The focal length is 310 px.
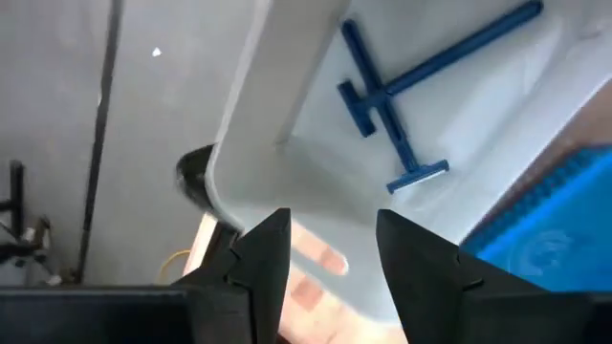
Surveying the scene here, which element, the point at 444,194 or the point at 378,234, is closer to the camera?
the point at 378,234

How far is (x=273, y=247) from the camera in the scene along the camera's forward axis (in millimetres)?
76

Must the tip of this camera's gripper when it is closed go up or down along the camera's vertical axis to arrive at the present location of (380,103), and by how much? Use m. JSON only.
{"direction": "up", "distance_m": 0.063}

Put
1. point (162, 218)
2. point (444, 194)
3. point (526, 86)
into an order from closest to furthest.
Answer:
point (526, 86) → point (444, 194) → point (162, 218)

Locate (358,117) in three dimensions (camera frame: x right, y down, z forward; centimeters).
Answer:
(3.3, -3.8, 20.3)

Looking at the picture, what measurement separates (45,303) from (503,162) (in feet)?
0.59

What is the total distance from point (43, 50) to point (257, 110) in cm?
230.7

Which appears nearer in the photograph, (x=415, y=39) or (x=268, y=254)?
(x=268, y=254)

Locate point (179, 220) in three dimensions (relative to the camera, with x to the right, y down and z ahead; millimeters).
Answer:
(-707, 251, 1696)

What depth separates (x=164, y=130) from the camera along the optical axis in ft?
5.06

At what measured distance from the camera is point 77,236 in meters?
2.23

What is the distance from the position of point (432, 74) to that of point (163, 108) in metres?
1.56

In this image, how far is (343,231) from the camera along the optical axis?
0.688 feet

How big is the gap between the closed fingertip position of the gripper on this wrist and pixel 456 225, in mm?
91

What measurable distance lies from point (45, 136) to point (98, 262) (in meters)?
0.93

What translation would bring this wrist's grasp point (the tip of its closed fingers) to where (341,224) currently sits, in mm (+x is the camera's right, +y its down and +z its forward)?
(13, 15, 107)

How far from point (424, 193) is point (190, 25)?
4.570 ft

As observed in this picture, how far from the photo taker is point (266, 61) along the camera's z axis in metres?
0.17

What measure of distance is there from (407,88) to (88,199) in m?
2.39

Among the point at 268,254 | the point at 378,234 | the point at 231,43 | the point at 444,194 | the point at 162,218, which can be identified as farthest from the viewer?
the point at 162,218

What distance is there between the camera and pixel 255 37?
148mm

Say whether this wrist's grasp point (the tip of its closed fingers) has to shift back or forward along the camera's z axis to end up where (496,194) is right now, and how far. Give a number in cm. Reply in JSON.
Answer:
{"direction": "forward", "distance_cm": 3.4}

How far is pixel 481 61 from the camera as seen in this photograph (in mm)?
173

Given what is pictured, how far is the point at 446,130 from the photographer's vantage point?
192 millimetres

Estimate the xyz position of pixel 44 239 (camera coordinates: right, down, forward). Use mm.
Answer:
(-2121, 522, 2464)

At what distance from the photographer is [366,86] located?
0.639 ft

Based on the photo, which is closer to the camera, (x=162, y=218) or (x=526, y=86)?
(x=526, y=86)
